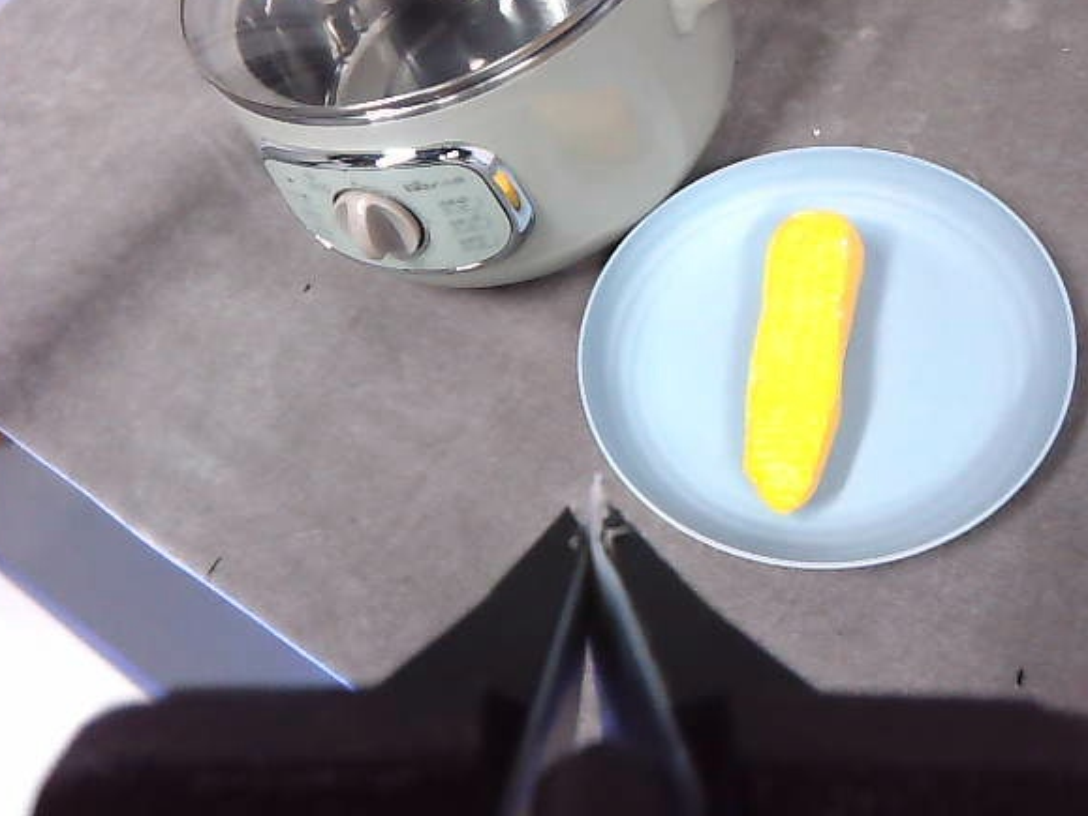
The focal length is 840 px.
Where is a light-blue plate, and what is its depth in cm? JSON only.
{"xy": [963, 350], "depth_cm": 35.6}
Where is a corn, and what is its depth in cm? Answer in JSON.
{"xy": [816, 251], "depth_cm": 35.4}
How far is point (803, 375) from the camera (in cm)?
33.4
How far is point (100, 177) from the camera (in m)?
0.57
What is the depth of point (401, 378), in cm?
42.8
